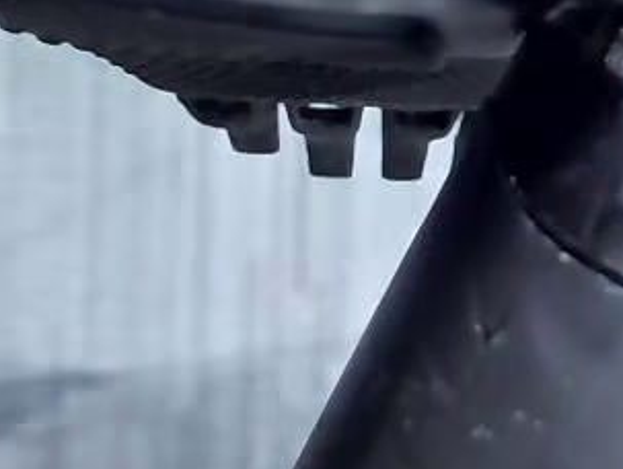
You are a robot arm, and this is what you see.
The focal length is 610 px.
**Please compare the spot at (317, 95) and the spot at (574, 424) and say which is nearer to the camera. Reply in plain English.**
The spot at (574, 424) is nearer the lens.

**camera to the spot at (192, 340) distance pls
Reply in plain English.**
Maybe 29 inches.

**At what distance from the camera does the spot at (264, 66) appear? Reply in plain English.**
Its depth is about 3 inches.

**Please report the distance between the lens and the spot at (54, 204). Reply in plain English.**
It's roughly 25 inches from the lens.

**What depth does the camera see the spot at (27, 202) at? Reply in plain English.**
Estimated at 25 inches.

